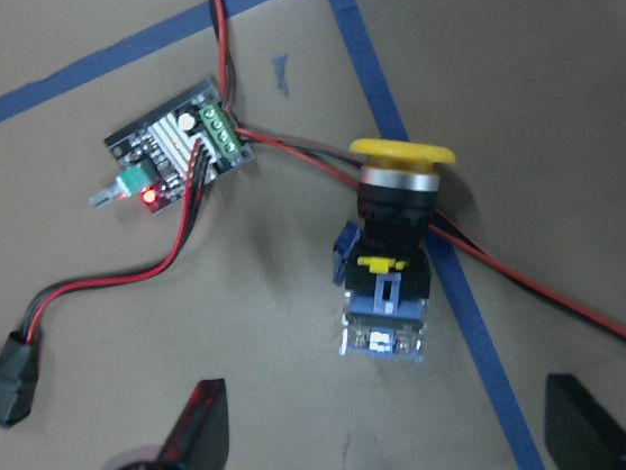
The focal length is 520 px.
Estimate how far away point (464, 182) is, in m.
0.212
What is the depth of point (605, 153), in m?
0.207
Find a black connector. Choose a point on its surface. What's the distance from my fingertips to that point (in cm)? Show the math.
Where the fingertips would meet: pixel (381, 389), depth ≈ 16.0 cm
Black connector: pixel (7, 380), depth ≈ 21.5 cm
Ahead = object depth - fingertip depth = 21.5 - 16.0 = 5.5 cm
Right of the fingertips ≈ -15.1 cm
Down from the fingertips ≈ 1.6 cm
Total distance = sqrt(ahead^2 + right^2 + down^2) = sqrt(5.5^2 + (-15.1)^2 + 1.6^2) = 16.1 cm
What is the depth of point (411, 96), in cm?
21.1
